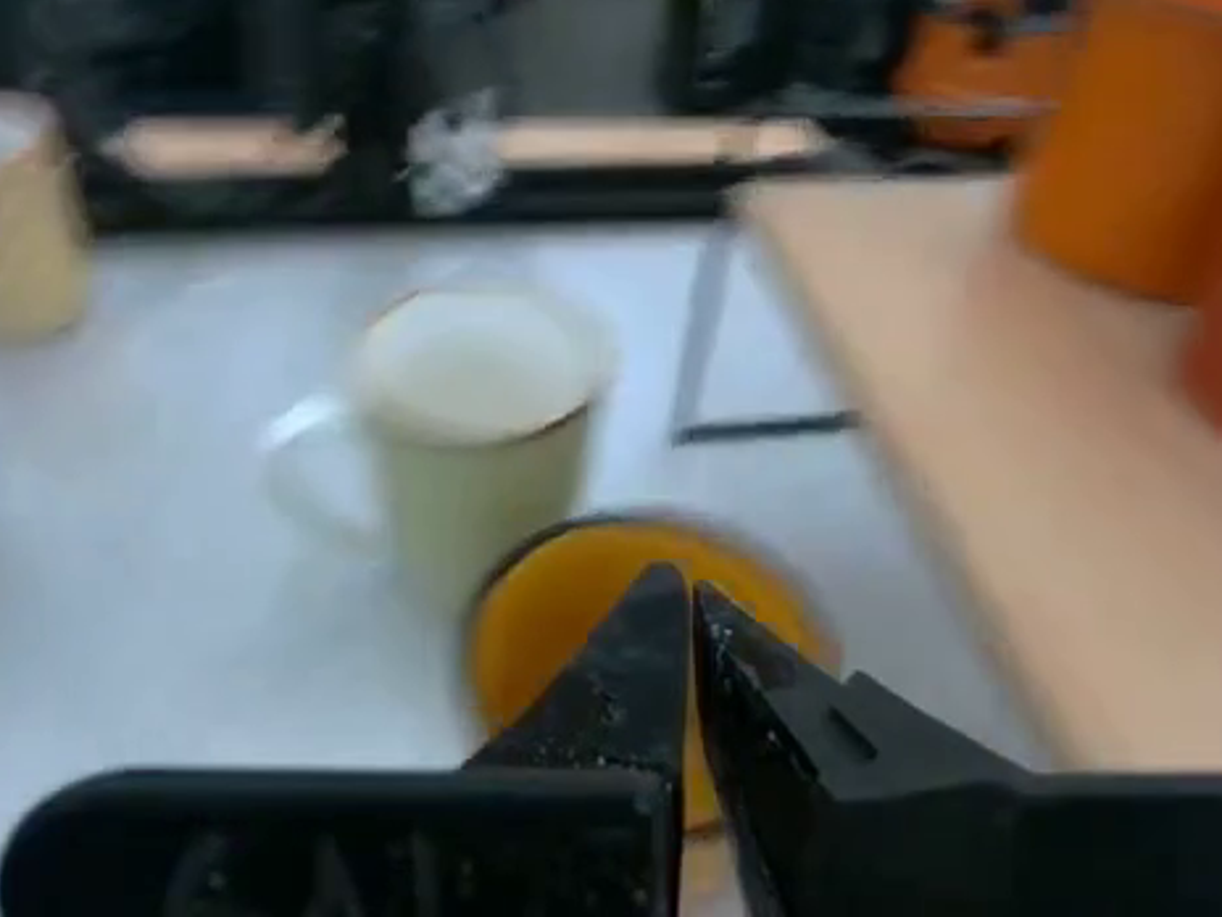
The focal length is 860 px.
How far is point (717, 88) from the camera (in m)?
2.726
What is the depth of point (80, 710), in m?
0.324
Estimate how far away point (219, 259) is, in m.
0.557
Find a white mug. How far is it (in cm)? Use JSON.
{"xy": [485, 364], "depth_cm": 30.4}
